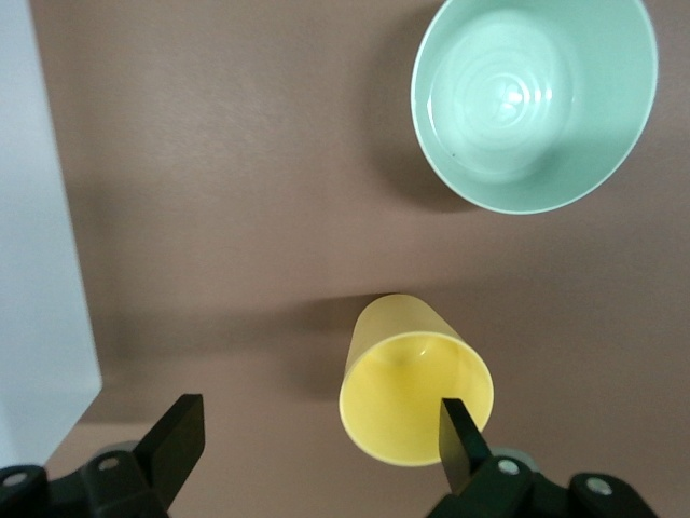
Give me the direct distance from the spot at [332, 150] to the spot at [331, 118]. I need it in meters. 0.018 meters.
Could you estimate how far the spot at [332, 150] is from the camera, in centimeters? 25.1 centimeters.
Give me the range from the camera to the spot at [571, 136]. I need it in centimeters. 24.2 centimeters.
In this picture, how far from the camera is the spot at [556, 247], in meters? 0.269 meters.
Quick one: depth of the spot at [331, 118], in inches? 9.7 inches.
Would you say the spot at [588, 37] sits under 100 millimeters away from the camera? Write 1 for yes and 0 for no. 0
